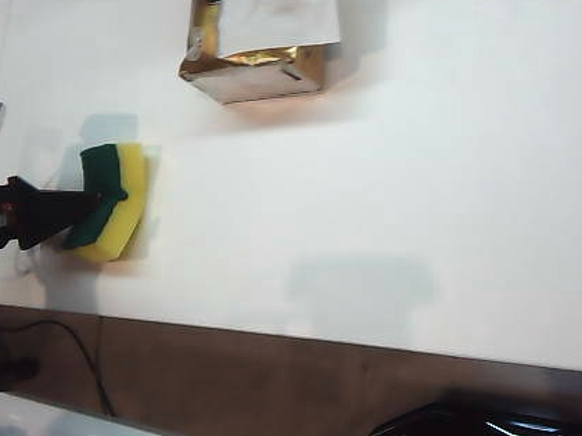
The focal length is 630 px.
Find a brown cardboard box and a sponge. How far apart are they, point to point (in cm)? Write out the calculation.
Brown cardboard box: pixel (283, 71), depth ≈ 42.8 cm
Sponge: pixel (114, 168), depth ≈ 55.3 cm
Gap in the image plane ≈ 15.9 cm
Depth gap = 55.3 - 42.8 = 12.5 cm
Straight-line distance = √(gap in the image plane² + depth gap²) = √(15.9² + 12.5²) = 20.2 cm
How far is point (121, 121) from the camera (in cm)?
58.5
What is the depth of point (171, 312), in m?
0.502
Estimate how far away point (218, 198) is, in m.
0.496
